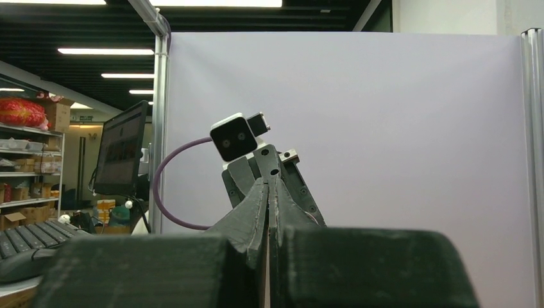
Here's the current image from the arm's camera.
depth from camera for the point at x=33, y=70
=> ~4080 mm
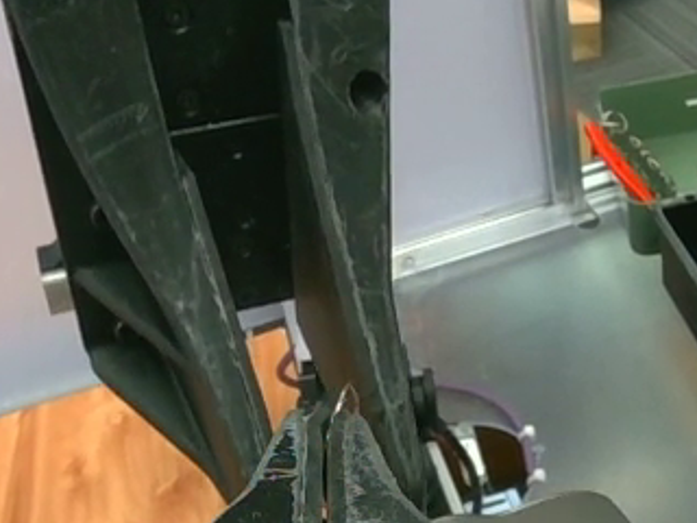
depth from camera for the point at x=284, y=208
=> ~214 mm
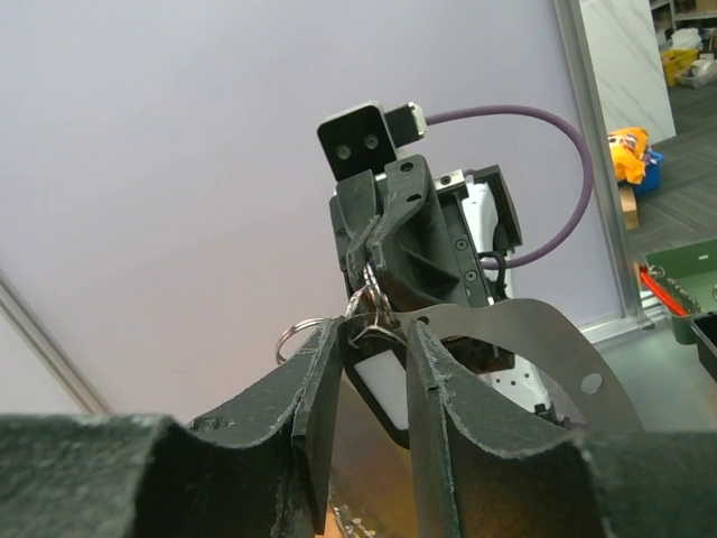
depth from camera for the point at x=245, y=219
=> ~813 mm
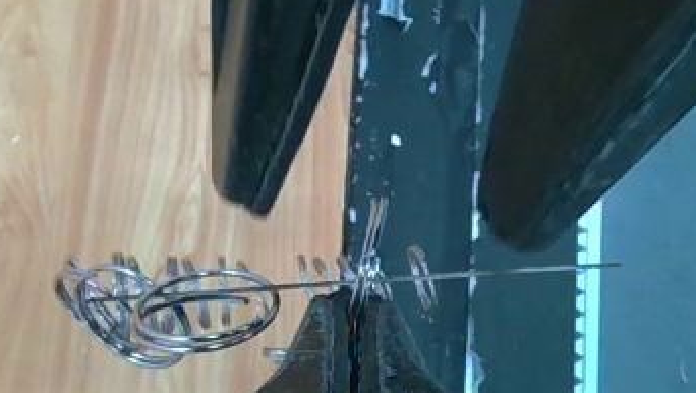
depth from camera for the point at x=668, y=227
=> ~454 mm
